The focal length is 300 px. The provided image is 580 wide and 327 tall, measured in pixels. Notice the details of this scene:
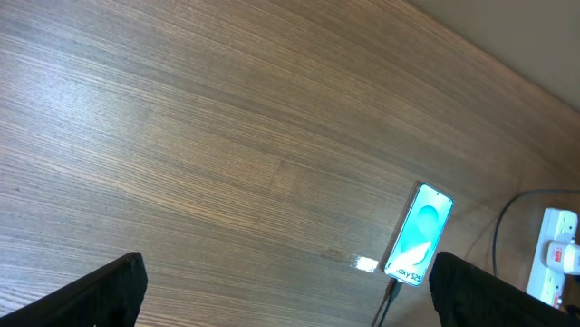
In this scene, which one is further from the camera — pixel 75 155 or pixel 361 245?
pixel 361 245

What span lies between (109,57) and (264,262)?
0.299 metres

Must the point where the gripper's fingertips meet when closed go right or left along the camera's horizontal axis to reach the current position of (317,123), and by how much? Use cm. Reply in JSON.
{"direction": "right", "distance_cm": 3.7}

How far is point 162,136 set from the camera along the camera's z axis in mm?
338

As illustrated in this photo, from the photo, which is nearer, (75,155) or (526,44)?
(75,155)

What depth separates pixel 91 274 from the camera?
0.244 ft

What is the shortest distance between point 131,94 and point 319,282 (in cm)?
33.3

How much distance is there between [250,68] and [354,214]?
24.2 centimetres

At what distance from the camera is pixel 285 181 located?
384mm

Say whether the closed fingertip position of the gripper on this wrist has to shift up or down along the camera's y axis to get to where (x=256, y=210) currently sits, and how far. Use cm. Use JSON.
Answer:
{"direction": "down", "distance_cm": 2.4}

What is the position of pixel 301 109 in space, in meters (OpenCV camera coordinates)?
(0.014, -0.072, 0.388)

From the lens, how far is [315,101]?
0.393 m

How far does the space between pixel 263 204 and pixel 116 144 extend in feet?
0.597

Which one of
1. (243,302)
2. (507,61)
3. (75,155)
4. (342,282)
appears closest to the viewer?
(75,155)

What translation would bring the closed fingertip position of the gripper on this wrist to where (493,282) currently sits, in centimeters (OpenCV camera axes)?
(5.0, -0.5, -2.5)

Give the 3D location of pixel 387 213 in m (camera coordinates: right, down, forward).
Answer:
(0.142, 0.073, 0.432)

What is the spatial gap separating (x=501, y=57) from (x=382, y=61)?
229 mm

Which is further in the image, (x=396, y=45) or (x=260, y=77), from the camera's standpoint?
(x=396, y=45)

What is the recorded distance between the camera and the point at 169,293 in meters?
0.345

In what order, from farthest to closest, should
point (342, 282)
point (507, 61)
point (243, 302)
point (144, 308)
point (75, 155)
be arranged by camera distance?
point (507, 61) → point (342, 282) → point (243, 302) → point (144, 308) → point (75, 155)

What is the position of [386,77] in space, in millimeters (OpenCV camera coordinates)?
(139, -125, 424)

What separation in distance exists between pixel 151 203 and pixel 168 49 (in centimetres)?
17.9

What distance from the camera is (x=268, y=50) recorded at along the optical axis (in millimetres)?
372

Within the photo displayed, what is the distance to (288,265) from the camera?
15.30 inches

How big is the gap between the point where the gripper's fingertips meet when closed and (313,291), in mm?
336

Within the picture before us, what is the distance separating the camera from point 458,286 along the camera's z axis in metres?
0.081

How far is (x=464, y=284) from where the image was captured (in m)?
0.078
